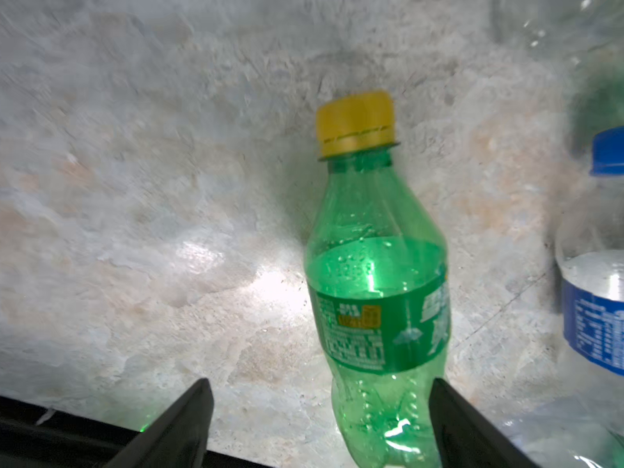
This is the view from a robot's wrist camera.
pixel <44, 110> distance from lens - 4.8 in
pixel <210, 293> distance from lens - 5.9 in
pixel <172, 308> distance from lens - 5.9 in
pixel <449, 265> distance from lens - 6.1 in
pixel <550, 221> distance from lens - 6.0 in
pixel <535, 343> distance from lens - 6.9 in
